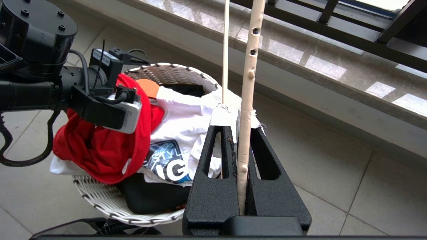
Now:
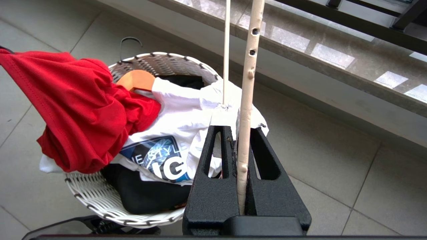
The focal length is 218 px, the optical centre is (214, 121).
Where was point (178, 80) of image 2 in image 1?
[181, 89]
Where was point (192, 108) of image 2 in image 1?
[193, 115]
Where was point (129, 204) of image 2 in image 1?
[133, 204]
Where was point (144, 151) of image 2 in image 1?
[148, 154]
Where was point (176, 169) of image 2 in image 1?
[178, 171]
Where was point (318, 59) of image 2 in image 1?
[311, 70]
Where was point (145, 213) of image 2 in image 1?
[148, 213]
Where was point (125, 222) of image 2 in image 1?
[130, 220]
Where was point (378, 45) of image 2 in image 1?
[366, 57]
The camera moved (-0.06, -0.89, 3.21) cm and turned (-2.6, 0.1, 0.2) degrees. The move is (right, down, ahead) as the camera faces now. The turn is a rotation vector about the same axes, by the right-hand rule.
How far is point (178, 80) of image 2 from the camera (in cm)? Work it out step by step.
In image 1: (181, 89)
Lens distortion: small
Corrected for the turn = (181, 89) rotated by (2.6, -0.1, -0.2) degrees = (180, 79)
Disparity in x = 180 - 178 = 2 px, too small to triangulate
Depth by eye: about 49.3 cm
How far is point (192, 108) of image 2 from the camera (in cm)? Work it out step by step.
In image 1: (193, 115)
Lens distortion: small
Corrected for the turn = (193, 115) rotated by (2.6, -0.1, -0.2) degrees = (193, 105)
Disparity in y = 105 - 108 = -3 px, too small to triangulate
Depth by eye: about 41.7 cm
